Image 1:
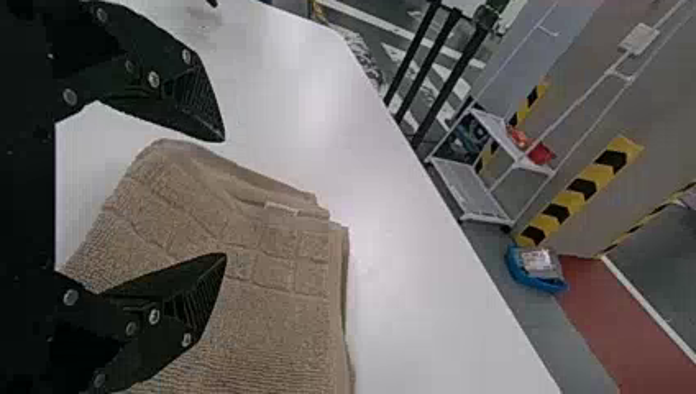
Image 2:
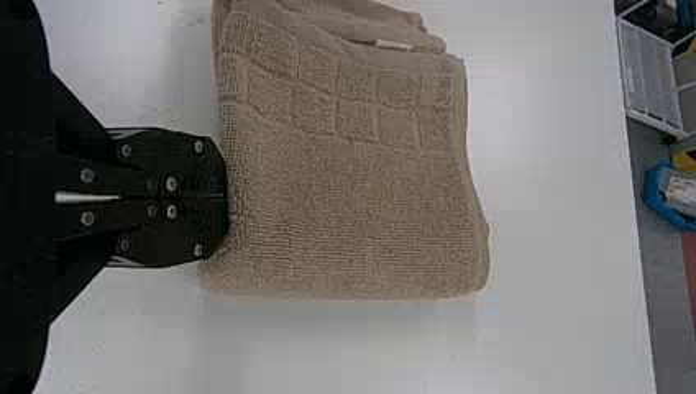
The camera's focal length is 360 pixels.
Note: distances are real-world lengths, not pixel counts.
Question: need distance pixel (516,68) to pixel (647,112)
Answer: about 182.4 cm

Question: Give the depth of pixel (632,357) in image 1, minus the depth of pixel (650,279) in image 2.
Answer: 30.8 cm

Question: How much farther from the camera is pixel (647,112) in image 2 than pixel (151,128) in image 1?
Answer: 130.5 cm

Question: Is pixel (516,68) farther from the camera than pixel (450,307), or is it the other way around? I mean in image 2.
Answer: pixel (516,68)

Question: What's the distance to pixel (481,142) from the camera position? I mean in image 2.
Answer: about 30.9 cm

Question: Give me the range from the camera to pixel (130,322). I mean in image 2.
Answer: about 19.3 cm

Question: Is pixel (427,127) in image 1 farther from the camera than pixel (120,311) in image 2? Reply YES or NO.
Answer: YES

